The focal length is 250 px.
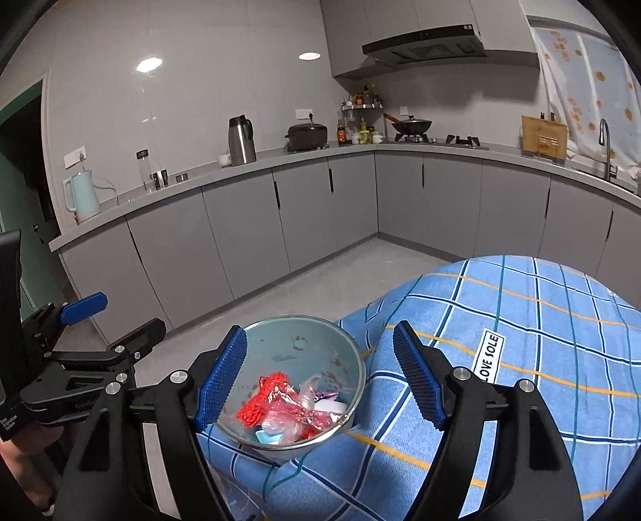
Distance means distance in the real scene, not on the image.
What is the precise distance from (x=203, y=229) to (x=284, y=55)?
1.61 meters

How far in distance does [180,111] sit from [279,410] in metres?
1.78

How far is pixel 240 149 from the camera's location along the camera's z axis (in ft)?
3.67

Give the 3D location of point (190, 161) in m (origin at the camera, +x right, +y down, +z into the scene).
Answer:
(-0.870, -0.698, 1.435)

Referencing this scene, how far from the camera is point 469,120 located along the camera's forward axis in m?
1.41

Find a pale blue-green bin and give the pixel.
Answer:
(289, 337)

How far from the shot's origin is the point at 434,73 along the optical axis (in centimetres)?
141.3

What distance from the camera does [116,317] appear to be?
0.92 m

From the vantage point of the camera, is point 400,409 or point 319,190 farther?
point 319,190

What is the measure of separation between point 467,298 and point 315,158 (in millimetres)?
1254

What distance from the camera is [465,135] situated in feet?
4.90

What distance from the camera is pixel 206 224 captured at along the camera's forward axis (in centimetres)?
111.5

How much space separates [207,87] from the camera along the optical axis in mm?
1289

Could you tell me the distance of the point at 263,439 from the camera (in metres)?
0.32

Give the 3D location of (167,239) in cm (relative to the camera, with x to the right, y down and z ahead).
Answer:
(-70.2, -11.3, 100.5)

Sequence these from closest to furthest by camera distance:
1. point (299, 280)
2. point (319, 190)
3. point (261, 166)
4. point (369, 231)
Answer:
point (261, 166), point (319, 190), point (299, 280), point (369, 231)

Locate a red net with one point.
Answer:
[257,403]

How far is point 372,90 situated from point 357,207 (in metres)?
1.24

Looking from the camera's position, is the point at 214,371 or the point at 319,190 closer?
the point at 214,371

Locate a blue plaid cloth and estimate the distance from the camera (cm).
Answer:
[521,345], 23.8 cm
